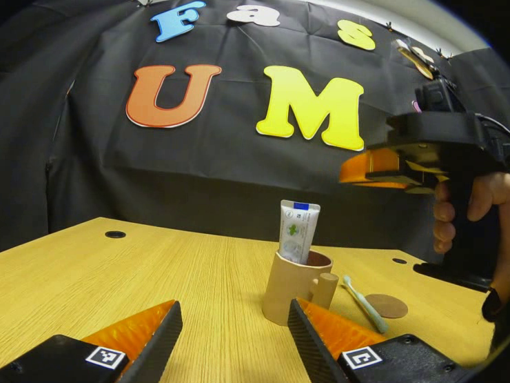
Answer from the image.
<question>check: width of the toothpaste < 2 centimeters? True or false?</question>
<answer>False.</answer>
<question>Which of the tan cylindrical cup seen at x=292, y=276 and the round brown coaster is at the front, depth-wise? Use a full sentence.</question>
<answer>In the comparison between the tan cylindrical cup seen at x=292, y=276 and the round brown coaster, the closer to the camera is the tan cylindrical cup.</answer>
